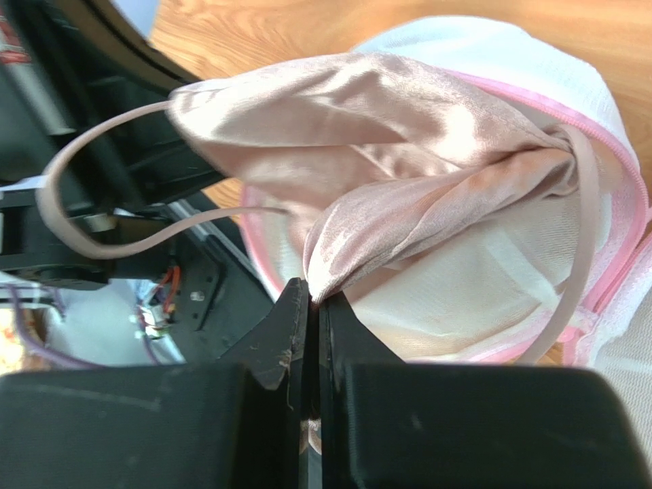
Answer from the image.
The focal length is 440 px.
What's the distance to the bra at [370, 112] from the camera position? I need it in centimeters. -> 13.5 cm
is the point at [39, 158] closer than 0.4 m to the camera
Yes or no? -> yes
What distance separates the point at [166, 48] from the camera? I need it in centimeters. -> 51.7 cm
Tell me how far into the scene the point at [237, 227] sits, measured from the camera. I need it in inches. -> 15.4 in
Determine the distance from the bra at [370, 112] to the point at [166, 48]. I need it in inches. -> 18.7 in
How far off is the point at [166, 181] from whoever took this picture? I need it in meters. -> 0.217 m
